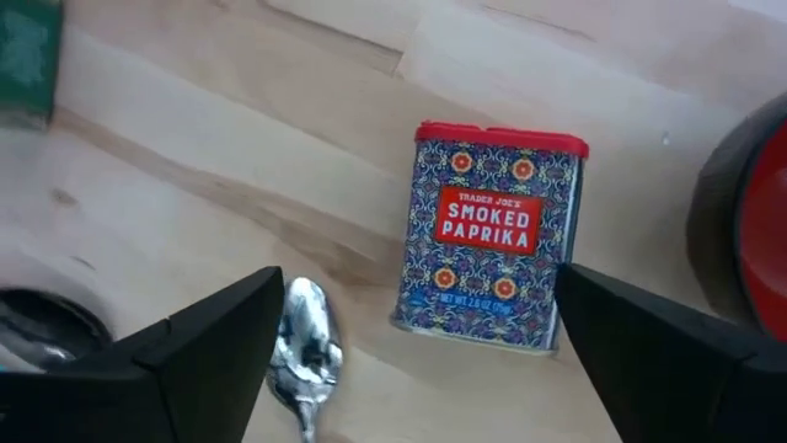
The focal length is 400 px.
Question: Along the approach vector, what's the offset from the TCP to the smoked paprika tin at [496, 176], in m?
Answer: About 0.049 metres

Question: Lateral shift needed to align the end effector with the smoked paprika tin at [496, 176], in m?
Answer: 0.028 metres right

